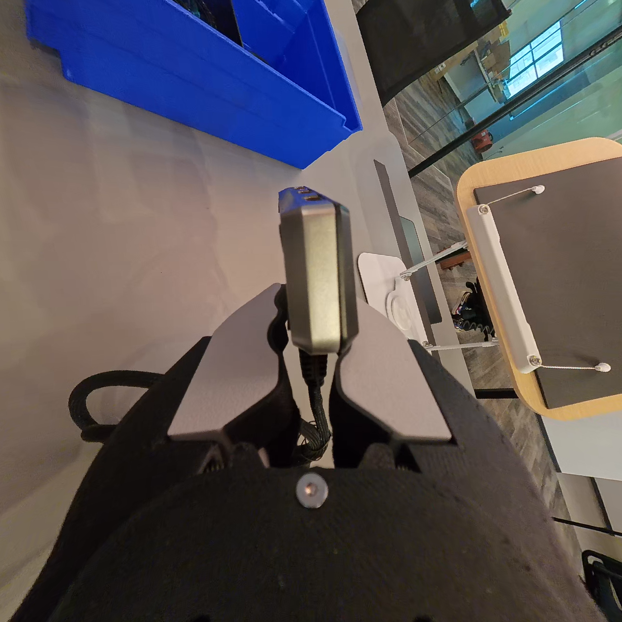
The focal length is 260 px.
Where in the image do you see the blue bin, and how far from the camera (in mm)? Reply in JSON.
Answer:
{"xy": [188, 77], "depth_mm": 226}

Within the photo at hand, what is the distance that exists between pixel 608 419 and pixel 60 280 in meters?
5.062

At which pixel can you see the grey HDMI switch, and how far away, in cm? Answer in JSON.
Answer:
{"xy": [314, 272], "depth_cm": 6.1}

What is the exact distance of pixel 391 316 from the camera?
1.451 ft

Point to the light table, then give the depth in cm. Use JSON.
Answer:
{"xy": [117, 235], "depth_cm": 20.9}

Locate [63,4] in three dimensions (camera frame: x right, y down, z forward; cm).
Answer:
(-15.7, -19.5, 16.6)

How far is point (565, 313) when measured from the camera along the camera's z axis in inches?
12.47

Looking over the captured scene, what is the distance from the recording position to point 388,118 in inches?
110.88

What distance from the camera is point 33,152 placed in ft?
0.613

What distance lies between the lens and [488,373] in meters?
2.840

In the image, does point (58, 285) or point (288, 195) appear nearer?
point (288, 195)

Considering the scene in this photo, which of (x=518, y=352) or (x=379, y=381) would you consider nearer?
(x=379, y=381)

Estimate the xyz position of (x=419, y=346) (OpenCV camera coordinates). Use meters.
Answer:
(0.037, 0.012, 0.090)

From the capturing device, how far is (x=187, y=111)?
261 millimetres

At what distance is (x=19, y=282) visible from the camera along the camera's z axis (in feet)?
0.542

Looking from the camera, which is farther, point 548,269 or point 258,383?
point 548,269

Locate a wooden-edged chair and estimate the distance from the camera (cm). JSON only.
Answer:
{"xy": [552, 279], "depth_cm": 32.3}

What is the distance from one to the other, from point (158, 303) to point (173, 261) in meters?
0.042

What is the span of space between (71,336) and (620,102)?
6.194 metres

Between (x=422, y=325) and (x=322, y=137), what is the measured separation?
1.236 ft

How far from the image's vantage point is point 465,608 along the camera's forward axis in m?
0.037
